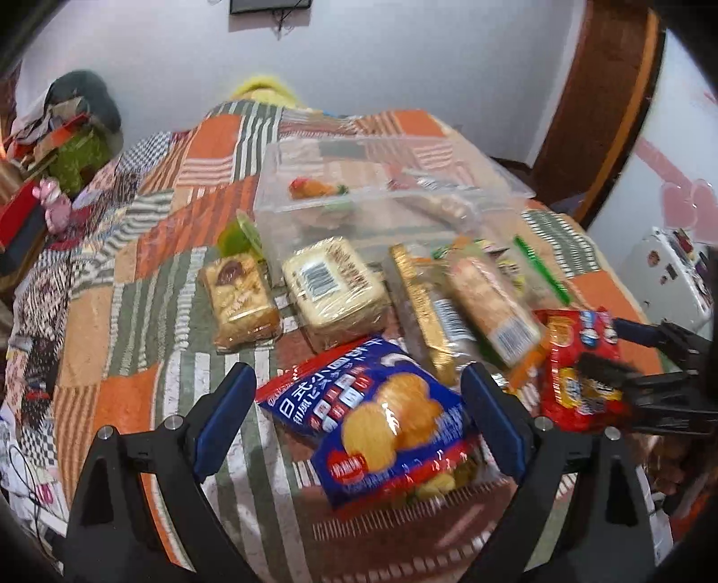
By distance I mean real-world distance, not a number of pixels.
Prompt: Estimate the distance that separates the spot at [568, 333] and the spot at [317, 461].
Response: Close to 0.185 metres.

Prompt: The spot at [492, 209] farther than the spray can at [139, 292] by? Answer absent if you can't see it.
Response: absent

Prompt: I'd like the distance from the camera to the patchwork bedspread at [147, 250]. Answer absent if you can't see it.
Response: That's 0.265 metres.

Prompt: Where in the image do you see the blue biscuit bag, and how far from the camera (in m)? Answer absent if you can't see it.
Response: [381, 417], 0.099 metres

